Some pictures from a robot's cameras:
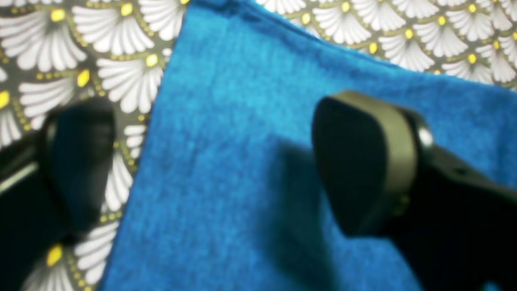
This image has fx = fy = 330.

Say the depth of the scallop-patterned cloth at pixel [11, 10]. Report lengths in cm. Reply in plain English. From where the picture was taken, the scallop-patterned cloth at pixel [11, 10] is about 11.6 cm away.
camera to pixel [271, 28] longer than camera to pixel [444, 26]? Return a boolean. false
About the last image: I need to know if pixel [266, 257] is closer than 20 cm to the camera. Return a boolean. true
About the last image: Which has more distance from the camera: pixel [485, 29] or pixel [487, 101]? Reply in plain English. Seen from the camera, of pixel [487, 101] and pixel [485, 29] the further one is pixel [485, 29].
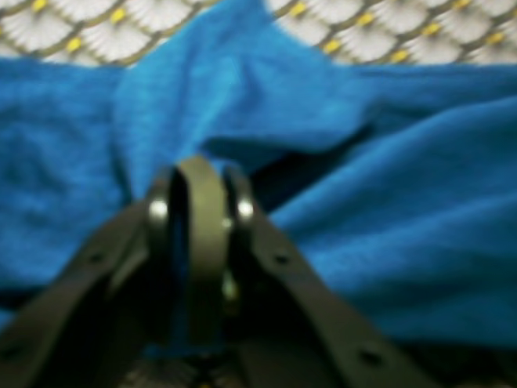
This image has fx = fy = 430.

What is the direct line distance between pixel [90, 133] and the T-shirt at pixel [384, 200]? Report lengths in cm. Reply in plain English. The real-world distance between pixel [90, 133] and the T-shirt at pixel [384, 200] is approximately 14.0 cm.
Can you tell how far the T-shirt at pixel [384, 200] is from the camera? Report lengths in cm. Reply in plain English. The distance from the camera to the T-shirt at pixel [384, 200] is 21.3 cm.
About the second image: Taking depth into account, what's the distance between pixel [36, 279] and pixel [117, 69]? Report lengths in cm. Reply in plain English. Between pixel [36, 279] and pixel [117, 69], the distance is 10.7 cm.
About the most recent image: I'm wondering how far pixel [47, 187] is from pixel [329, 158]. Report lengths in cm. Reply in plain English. Between pixel [329, 158] and pixel [47, 187], the distance is 13.4 cm.
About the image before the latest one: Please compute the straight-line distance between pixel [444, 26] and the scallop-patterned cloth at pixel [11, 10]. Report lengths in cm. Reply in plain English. As the crow flies, pixel [444, 26] to the scallop-patterned cloth at pixel [11, 10] is 22.1 cm.
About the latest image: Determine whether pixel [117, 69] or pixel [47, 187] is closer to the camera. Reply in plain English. Out of pixel [117, 69] and pixel [47, 187], closest to the camera is pixel [47, 187].
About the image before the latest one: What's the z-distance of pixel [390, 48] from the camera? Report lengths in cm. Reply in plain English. From where the picture was taken, pixel [390, 48] is about 18.2 cm away.
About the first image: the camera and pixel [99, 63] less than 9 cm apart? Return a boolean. false
